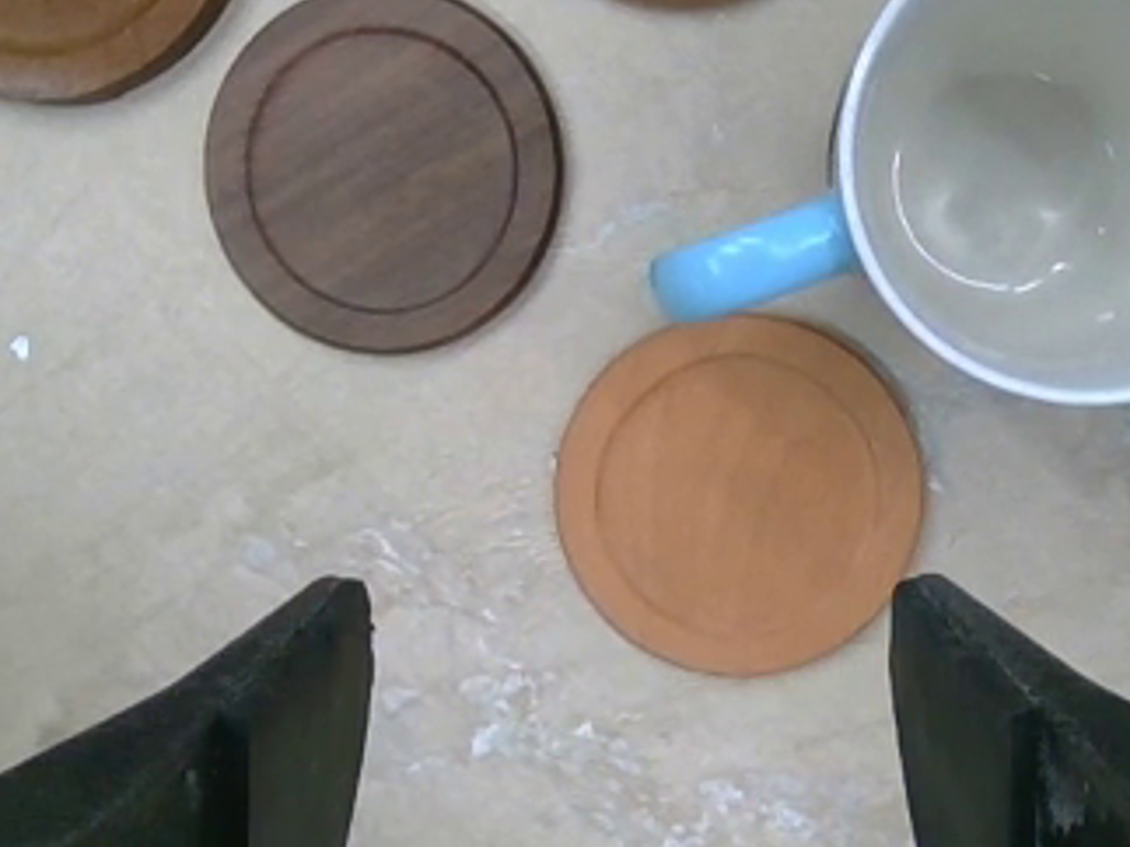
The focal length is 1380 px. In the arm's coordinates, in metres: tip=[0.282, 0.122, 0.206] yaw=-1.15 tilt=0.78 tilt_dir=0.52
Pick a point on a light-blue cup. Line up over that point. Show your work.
Light-blue cup: at (1100, 138)
Going straight down, the gripper lands at: (721, 427)
Gap right in the picture ≈ 0.087 m
Gap up in the picture ≈ 0.066 m
Picture right, in the arm's axes = (cos(yaw), sin(yaw)) = (cos(-1.15), sin(-1.15)) = (0.408, -0.913)
Picture up, in the arm's axes = (-sin(yaw), cos(yaw)) = (0.913, 0.408)
Move = gap right · picture right + gap up · picture up = 0.087 · (0.408, -0.913) + 0.066 · (0.913, 0.408) = (0.096, -0.053) m
Target = tip + move = (0.282, 0.122) + (0.096, -0.053) = (0.378, 0.069) m
Distance to move = √(0.096² + (-0.053)²) = 0.110 m
Lined up already (within 0.02 m)? 0.110 ≥ 0.02, so no
